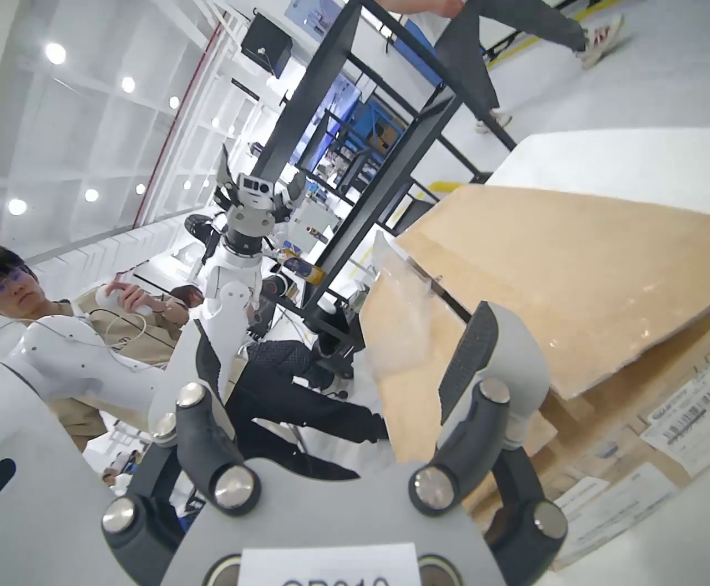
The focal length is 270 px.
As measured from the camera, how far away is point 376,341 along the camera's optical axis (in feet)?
1.057

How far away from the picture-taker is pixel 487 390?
69mm

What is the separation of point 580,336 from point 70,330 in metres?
0.644

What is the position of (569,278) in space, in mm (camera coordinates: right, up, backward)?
(124, 9, -145)

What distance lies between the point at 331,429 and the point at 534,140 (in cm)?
109.0

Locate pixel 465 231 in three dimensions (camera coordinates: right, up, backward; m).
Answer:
(0.112, 0.061, -0.254)

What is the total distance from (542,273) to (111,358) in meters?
0.636

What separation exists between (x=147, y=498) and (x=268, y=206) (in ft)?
1.304

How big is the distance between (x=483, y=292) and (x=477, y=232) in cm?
7.8

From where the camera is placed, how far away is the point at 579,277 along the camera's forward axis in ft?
0.461

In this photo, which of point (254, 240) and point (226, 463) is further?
point (254, 240)

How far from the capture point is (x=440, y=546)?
0.047m

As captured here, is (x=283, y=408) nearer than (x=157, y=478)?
No

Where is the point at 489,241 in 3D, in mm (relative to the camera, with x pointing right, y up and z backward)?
(116, 44, -218)

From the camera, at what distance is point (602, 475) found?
0.130 m

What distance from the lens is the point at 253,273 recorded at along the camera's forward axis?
1.567 ft

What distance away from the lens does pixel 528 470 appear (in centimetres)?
7.1

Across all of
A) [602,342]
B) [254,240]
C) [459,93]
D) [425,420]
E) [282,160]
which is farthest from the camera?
[282,160]

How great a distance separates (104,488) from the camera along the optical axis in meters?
0.352

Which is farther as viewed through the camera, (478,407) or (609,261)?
(609,261)

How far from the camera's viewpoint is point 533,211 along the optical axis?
0.655 ft

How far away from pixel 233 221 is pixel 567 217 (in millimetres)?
401

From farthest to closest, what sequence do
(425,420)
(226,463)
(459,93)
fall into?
1. (459,93)
2. (425,420)
3. (226,463)
